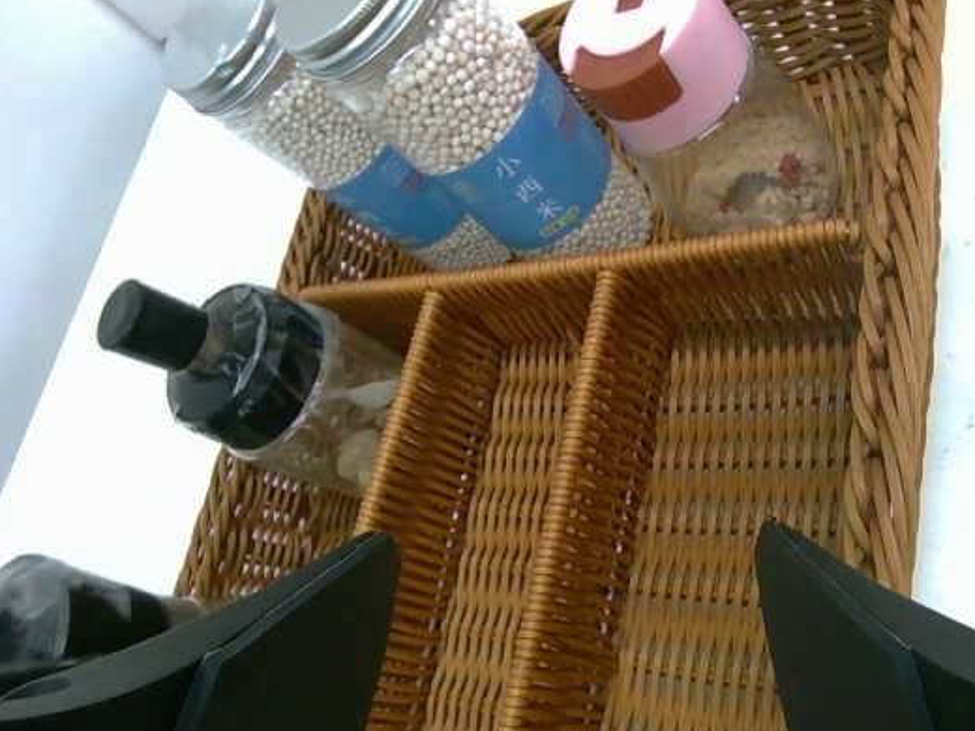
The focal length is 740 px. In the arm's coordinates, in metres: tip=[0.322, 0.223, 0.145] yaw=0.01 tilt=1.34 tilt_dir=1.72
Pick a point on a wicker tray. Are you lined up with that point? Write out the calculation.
Wicker tray: pixel (606, 415)
Where the gripper would land if it went straight down: (767, 636)
Offset right in the picture ≈ -0.033 m
Offset up in the picture ≈ 0.070 m
Picture right, in the arm's axes = (cos(yaw), sin(yaw)) = (cos(0.01), sin(0.01)) = (1.000, 0.010)
Picture up, in the arm's axes = (-sin(yaw), cos(yaw)) = (-0.010, 1.000)
Move = offset right × picture right + offset up × picture up = -0.033 × (1.000, 0.010) + 0.070 × (-0.010, 1.000) = (-0.034, 0.070) m
Target = tip + move = (0.322, 0.223) + (-0.034, 0.070) = (0.288, 0.293) m
Distance to move = √((-0.034)² + 0.070²) = 0.078 m
Lined up (within 0.02 m)? 0.078 ≥ 0.02, so no
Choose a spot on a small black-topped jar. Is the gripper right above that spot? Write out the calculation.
Small black-topped jar: pixel (272, 377)
Where the gripper would land if it went straight down: (767, 636)
Offset right in the picture ≈ -0.129 m
Offset up in the picture ≈ 0.083 m
Picture right, in the arm's axes = (cos(yaw), sin(yaw)) = (cos(0.01), sin(0.01)) = (1.000, 0.010)
Picture up, in the arm's axes = (-sin(yaw), cos(yaw)) = (-0.010, 1.000)
Move = offset right × picture right + offset up × picture up = -0.129 × (1.000, 0.010) + 0.083 × (-0.010, 1.000) = (-0.130, 0.082) m
Target = tip + move = (0.322, 0.223) + (-0.130, 0.082) = (0.192, 0.305) m
Distance to move = √((-0.130)² + 0.082²) = 0.154 m
Lined up (within 0.02 m)? 0.154 ≥ 0.02, so no
